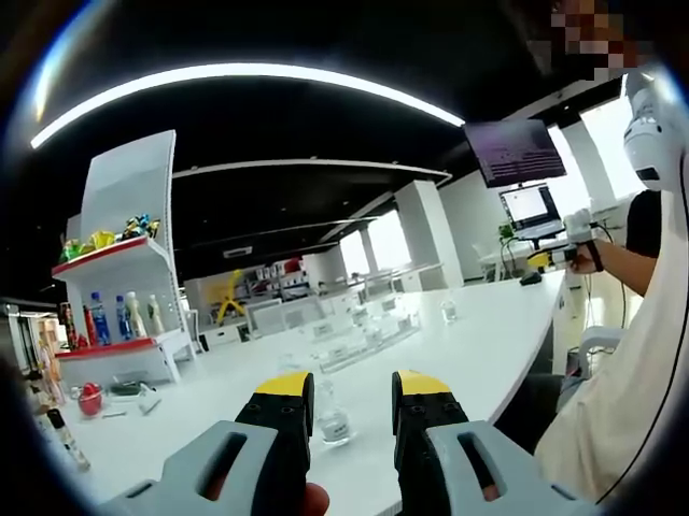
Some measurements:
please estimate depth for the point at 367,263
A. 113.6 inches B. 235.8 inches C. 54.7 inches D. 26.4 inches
B. 235.8 inches
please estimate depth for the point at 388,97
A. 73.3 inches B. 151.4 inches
A. 73.3 inches
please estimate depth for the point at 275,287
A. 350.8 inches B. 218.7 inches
B. 218.7 inches
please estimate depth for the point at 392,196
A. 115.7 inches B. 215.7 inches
B. 215.7 inches
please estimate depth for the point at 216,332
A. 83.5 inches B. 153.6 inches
A. 83.5 inches
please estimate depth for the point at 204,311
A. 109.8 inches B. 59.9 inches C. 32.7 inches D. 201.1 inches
D. 201.1 inches
